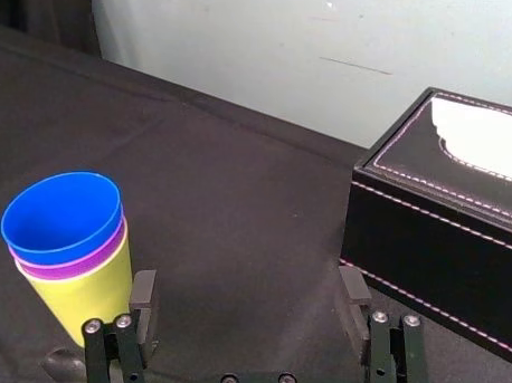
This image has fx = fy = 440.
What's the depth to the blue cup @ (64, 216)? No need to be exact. ~0.27m.
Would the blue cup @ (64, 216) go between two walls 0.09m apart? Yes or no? Yes.
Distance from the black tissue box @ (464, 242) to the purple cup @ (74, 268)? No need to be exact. ~0.21m.
